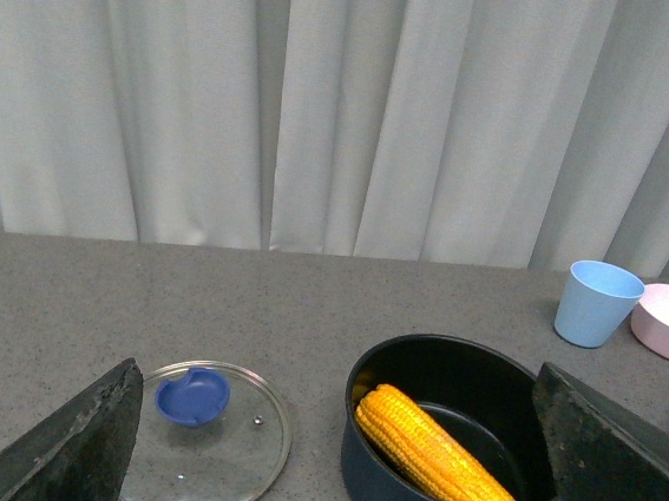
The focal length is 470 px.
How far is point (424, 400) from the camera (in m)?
0.452
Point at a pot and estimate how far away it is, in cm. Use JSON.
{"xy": [471, 388], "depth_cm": 42.7}
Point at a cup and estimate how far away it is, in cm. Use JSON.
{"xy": [602, 291], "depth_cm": 51.4}
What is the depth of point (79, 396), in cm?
8.3
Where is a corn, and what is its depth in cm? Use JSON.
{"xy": [426, 454], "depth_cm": 35.1}
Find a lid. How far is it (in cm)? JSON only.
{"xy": [195, 472], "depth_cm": 38.7}
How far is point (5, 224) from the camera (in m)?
0.699
